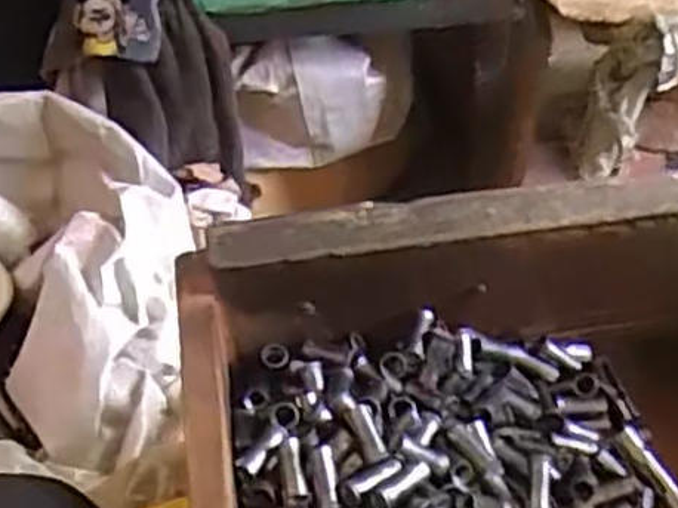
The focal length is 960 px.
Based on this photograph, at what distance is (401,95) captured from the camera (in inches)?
41.30

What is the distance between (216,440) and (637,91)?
2.194 feet

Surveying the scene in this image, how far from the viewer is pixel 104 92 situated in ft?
2.908

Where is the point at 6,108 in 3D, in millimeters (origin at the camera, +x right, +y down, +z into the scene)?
(-249, -109, 750)

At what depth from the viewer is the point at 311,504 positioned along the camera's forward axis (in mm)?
375

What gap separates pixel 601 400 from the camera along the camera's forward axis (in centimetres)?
45.6

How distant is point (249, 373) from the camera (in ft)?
1.467

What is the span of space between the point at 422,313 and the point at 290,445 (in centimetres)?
9.3

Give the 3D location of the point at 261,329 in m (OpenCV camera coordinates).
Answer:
(-0.034, 0.034, 0.434)

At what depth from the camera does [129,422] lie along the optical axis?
595 millimetres

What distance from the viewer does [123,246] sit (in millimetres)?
642

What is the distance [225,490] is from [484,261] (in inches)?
6.04

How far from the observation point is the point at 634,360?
50.5cm

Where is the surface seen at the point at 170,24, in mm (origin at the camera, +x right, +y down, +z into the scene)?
(-143, -198, 845)

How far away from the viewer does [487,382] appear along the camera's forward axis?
43.9 cm
